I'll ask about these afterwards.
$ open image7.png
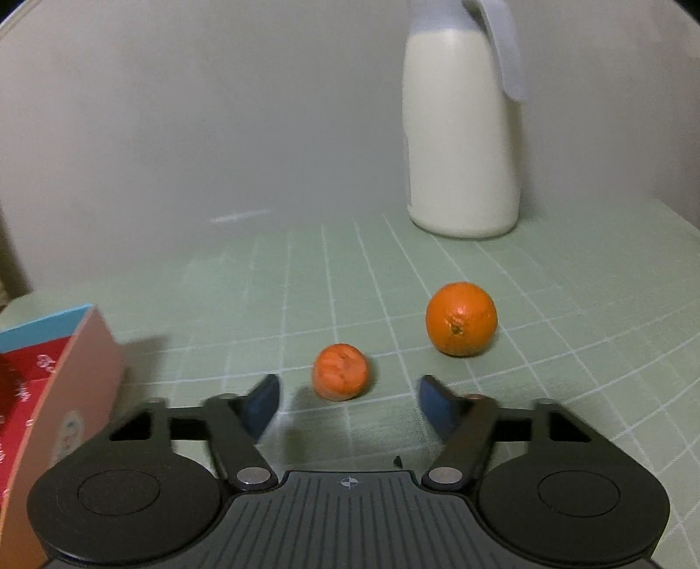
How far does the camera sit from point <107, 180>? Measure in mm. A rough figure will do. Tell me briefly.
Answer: 357 mm, roughly.
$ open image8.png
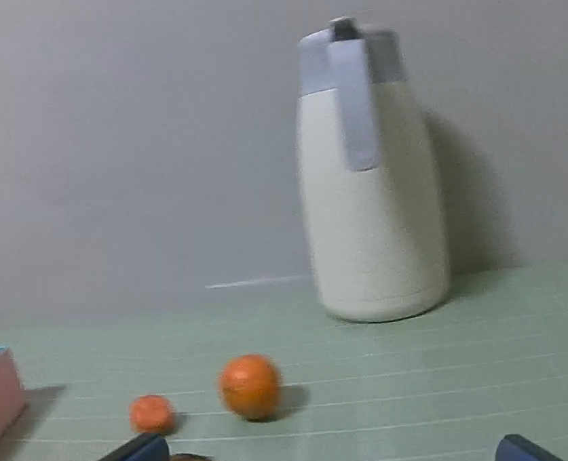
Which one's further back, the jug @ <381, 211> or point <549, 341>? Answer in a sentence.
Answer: The jug @ <381, 211> sits farther back.
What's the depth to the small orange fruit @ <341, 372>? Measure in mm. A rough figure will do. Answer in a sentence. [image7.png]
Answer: I'd estimate 166 mm.
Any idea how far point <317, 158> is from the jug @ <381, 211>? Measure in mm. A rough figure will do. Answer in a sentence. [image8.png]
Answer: My estimate is 74 mm.
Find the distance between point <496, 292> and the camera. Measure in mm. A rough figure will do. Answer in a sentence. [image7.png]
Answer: That's 238 mm.
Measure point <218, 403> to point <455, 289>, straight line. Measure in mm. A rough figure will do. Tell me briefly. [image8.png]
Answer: Close to 274 mm.
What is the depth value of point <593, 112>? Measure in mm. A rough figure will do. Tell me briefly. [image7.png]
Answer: Looks like 341 mm.
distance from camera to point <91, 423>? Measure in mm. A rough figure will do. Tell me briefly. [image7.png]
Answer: Approximately 140 mm.
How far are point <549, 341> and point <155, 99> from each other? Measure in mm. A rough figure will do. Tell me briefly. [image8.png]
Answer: Around 502 mm, point to point.
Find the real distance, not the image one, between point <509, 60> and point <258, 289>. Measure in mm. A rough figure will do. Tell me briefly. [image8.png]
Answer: Estimated: 397 mm.
